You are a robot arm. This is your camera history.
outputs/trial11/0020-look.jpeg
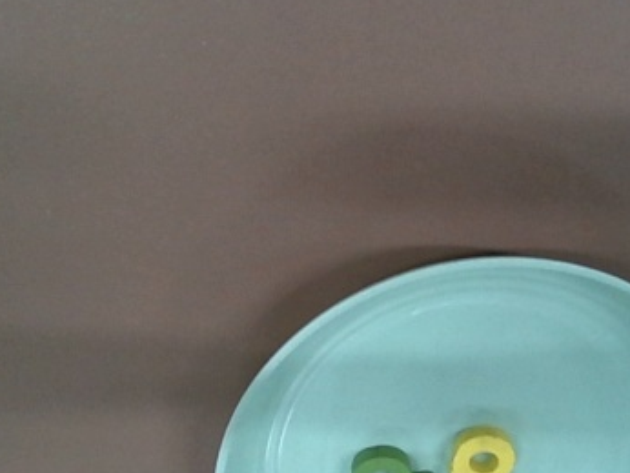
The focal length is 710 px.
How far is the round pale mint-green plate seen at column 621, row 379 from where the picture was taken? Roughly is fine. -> 10 in, roughly.
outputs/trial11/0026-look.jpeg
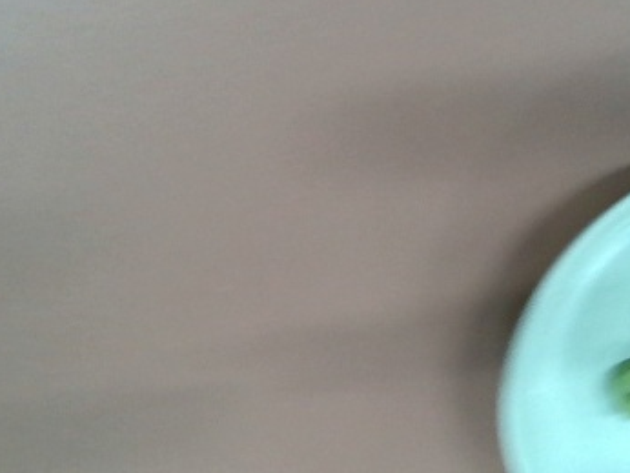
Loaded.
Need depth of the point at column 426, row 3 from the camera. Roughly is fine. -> The camera is 10 in from the point at column 426, row 3.
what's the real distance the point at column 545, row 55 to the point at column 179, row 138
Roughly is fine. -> That's roughly 5 in.
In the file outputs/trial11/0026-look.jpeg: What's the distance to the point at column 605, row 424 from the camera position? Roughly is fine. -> The point at column 605, row 424 sits about 11 in away.
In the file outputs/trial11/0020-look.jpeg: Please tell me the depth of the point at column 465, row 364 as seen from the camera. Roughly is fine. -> Depth: 10 in.
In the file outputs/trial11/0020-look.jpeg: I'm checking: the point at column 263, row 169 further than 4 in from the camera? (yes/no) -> Yes.
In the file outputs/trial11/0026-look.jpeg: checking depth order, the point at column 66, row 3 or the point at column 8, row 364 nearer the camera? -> It's the point at column 66, row 3.
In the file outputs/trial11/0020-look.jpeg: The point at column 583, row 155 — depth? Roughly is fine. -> Somewhere near 9 in.
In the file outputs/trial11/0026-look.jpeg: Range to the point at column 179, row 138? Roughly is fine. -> The point at column 179, row 138 sits about 10 in away.
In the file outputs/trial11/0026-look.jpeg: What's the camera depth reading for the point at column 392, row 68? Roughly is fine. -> Roughly 10 in.
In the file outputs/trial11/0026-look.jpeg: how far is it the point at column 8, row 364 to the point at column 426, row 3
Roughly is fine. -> Estimated: 8 in.
